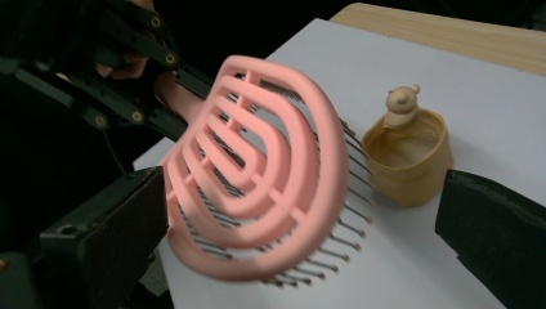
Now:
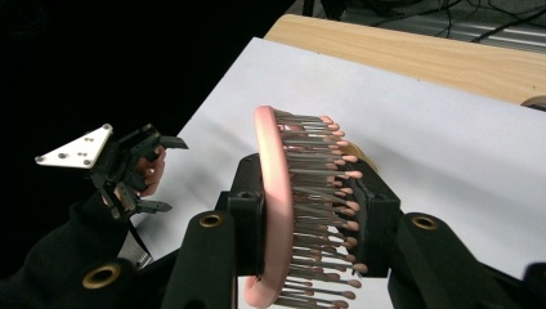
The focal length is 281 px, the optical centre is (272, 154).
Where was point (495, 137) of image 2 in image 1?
out of view
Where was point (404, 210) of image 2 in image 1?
hidden
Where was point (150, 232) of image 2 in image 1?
hidden
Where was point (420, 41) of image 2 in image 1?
[523, 36]
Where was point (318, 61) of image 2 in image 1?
[389, 43]
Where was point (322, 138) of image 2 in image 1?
moved
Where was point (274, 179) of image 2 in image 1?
moved
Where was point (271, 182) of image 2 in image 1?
moved
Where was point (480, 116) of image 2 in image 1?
out of view
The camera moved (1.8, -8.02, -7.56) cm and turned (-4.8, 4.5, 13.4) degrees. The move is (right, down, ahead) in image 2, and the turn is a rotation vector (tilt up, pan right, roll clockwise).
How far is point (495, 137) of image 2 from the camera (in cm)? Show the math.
Match in image 1: out of view, so can't triangulate
Depth ≈ 33.9 cm
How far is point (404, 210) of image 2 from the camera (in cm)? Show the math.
Match in image 1: hidden, so can't triangulate
Depth ≈ 35.2 cm
